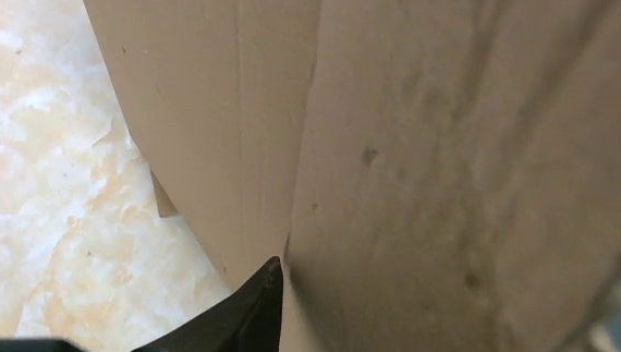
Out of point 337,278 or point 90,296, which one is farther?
point 90,296

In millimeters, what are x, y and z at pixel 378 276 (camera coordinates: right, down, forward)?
(13, 19, 87)

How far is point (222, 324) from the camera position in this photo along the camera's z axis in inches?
3.47

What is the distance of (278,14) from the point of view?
99mm

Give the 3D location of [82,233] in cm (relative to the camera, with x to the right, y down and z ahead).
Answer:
(-14.9, 3.8, 31.7)

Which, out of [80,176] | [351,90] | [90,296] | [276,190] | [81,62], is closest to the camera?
[351,90]

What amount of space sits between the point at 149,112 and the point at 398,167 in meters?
0.19

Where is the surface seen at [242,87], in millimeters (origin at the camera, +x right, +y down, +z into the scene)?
(-18, -24, 129)

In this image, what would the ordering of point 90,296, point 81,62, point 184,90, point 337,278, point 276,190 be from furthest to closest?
point 81,62
point 90,296
point 184,90
point 276,190
point 337,278

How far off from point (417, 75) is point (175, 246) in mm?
288

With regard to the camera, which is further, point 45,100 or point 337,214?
point 45,100

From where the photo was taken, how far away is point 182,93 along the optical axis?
7.09 inches

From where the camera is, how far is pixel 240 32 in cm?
11.9

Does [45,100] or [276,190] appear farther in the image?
[45,100]

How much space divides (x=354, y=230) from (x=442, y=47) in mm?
43

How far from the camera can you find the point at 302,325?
134 millimetres

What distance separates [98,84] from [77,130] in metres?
0.04

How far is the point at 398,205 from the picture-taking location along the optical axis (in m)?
0.08

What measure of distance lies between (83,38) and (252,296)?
0.35 meters

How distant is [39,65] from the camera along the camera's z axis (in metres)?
0.36

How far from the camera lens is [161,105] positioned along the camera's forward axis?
214 mm

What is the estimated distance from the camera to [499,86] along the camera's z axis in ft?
0.18
